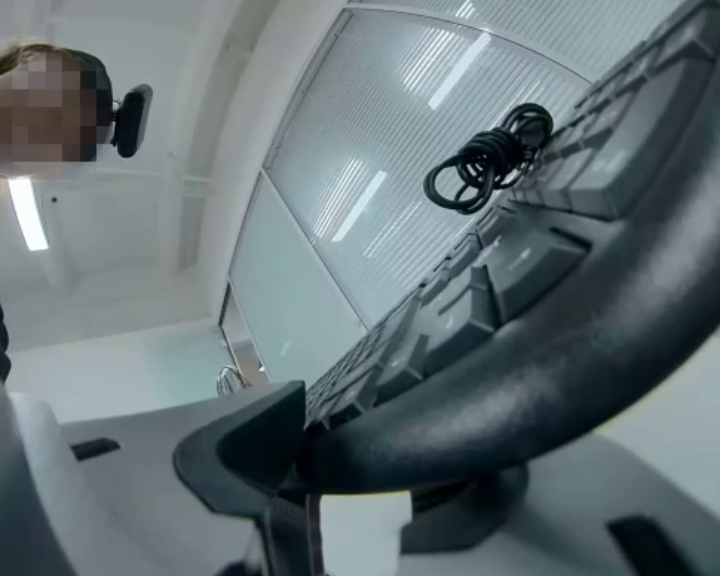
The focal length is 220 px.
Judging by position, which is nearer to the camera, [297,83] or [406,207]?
[406,207]

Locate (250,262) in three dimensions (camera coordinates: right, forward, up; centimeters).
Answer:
(-80.8, 154.1, 18.8)

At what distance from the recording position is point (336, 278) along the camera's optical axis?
0.98m

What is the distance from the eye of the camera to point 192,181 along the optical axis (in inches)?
72.23

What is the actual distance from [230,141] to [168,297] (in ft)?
6.76

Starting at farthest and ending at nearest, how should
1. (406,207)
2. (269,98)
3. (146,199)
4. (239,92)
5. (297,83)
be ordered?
(146,199), (239,92), (269,98), (297,83), (406,207)

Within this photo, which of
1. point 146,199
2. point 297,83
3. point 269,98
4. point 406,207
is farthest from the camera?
point 146,199

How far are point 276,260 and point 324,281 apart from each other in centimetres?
44.4

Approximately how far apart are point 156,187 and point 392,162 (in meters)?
2.47

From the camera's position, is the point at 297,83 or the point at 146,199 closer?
the point at 297,83

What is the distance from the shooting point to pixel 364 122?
2.558ft

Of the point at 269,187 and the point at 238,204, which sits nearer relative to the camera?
the point at 269,187

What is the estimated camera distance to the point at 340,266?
3.136 ft

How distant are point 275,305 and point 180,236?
6.687 feet

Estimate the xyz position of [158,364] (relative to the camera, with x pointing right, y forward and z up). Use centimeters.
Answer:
(-207.3, 178.5, -82.1)

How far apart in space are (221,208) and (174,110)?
1.03m

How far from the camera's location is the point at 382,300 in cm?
84.0

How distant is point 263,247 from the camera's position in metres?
1.38

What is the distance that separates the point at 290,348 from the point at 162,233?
2.27 m

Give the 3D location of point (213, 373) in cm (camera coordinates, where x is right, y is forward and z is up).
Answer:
(-154.8, 205.5, -92.6)

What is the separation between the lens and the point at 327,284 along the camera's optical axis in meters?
1.01

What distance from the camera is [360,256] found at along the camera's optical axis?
0.88 meters

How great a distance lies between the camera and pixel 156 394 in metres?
1.62
